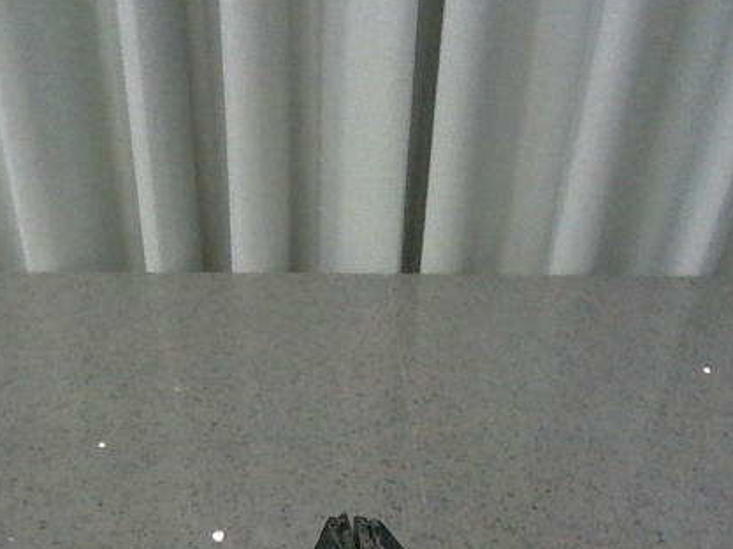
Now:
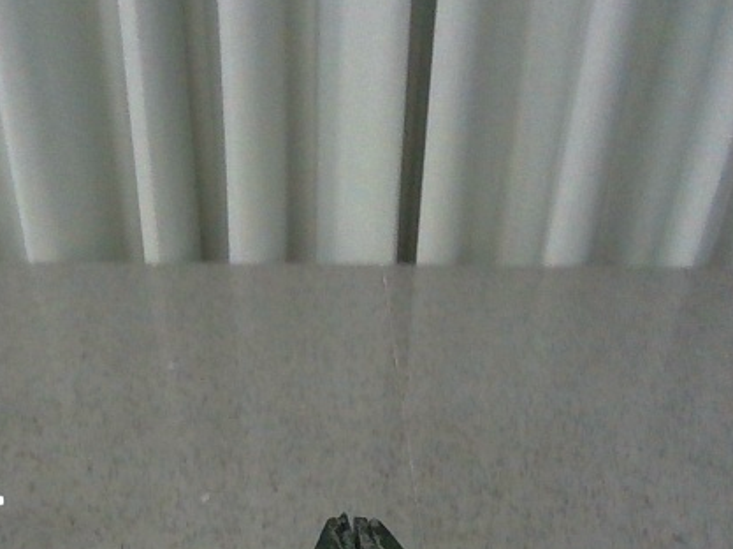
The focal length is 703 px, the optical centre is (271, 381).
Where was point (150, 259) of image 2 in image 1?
[151, 269]
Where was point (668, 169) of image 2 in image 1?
[676, 176]
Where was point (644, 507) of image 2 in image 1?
[657, 542]
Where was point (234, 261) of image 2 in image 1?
[237, 270]
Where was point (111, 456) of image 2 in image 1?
[121, 490]
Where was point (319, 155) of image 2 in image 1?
[322, 162]
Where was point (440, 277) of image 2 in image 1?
[445, 287]
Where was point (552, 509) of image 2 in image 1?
[566, 545]
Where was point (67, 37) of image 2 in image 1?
[65, 43]
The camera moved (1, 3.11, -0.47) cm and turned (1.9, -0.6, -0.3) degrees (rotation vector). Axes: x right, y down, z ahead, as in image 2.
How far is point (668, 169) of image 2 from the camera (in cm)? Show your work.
In image 1: (676, 176)
Lens distortion: small
Corrected for the turn = (676, 176) rotated by (-1.9, 0.6, 0.3) degrees = (683, 202)
Shift in y = 202 - 169 = 33 px
Pixels from centre = 202 - 381 = -179 px
Depth = (focal length * move down - pixels from centre * move ahead) / shift = (703 * 3.11 - (-179) * (-0.47)) / 33 = (2186.33 - 84.13) / 33 = 2102.2 / 33 = 63.7 cm
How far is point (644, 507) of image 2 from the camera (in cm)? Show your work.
In image 1: (657, 542)
Lens distortion: small
Corrected for the turn = (657, 542) rotated by (-1.9, 0.6, 0.3) degrees = (669, 570)
Shift in y = 570 - 507 = 63 px
Pixels from centre = 570 - 381 = 189 px
Depth = (focal length * move down - pixels from centre * move ahead) / shift = (703 * 3.11 - 189 * (-0.47)) / 63 = (2186.33 - (-88.83)) / 63 = 2275.16 / 63 = 36.1 cm
